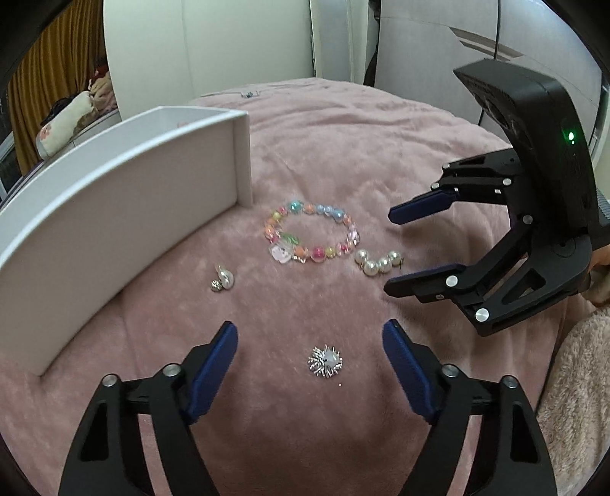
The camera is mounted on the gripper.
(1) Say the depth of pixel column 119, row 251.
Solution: 5 inches
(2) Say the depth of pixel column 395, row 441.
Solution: 4 inches
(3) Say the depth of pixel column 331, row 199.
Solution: 9 inches
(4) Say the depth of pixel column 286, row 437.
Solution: 4 inches
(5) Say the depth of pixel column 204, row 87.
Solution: 34 inches
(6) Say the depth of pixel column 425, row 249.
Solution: 7 inches
